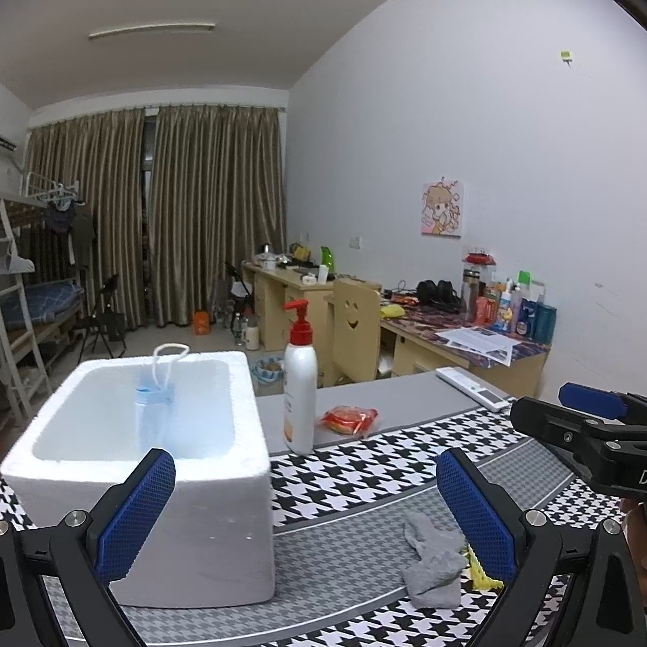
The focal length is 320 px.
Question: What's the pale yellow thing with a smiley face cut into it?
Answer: the back of a chair

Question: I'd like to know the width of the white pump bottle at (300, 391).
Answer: Roughly 4.0 centimetres

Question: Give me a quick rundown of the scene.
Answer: It's a dorm-style room with a bunk bed on the left, long curtains at the back and cluttered desks along the right wall. In the foreground, a table with a black-and-white patterned cover holds a white foam box, a pump bottle, a red-wrapped packet and a crumpled grey cloth. Dark gripper fingers with blue pads show at the bottom and right edges.

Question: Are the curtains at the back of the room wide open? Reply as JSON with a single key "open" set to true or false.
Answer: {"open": false}

